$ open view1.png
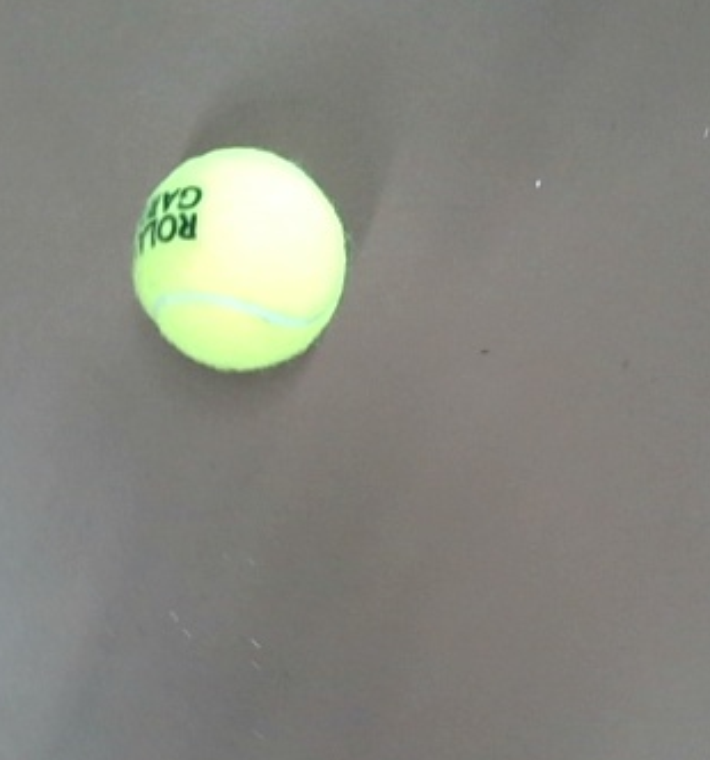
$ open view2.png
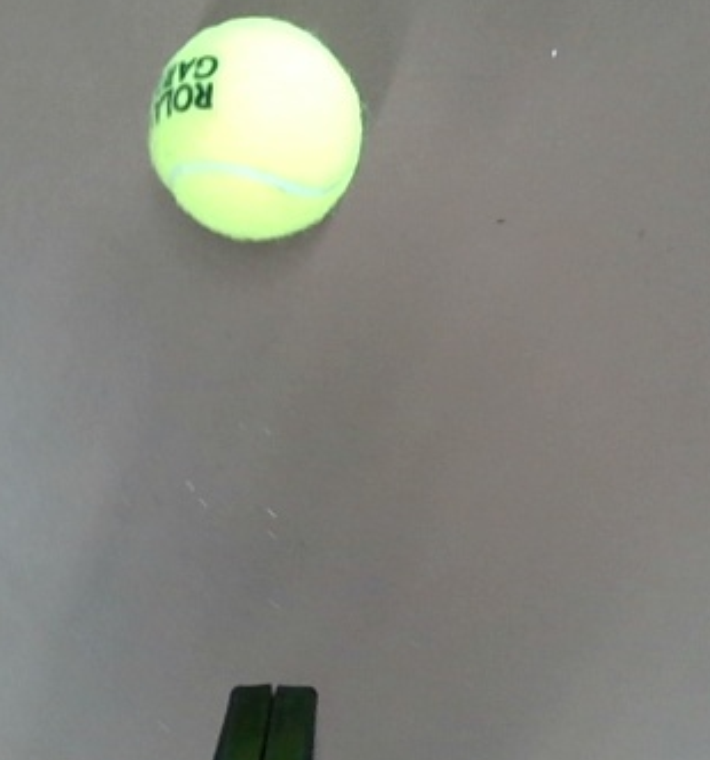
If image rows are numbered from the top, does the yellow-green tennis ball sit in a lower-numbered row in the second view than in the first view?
yes
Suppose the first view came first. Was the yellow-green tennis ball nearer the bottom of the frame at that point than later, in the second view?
yes
